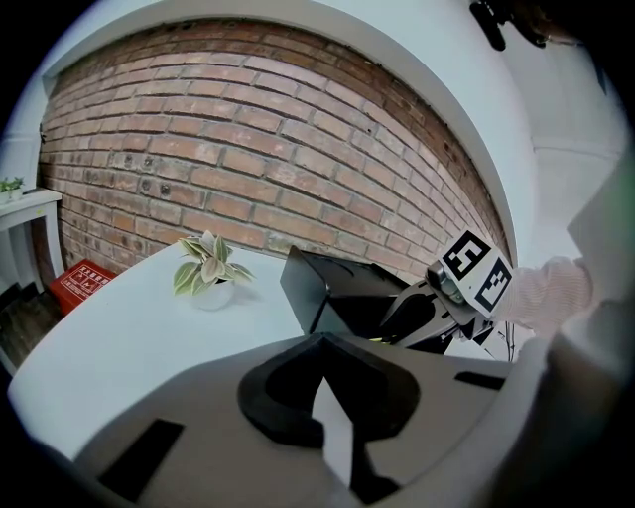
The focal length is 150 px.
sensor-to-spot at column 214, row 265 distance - 139 mm
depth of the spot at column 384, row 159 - 387 mm
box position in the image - column 332, row 299
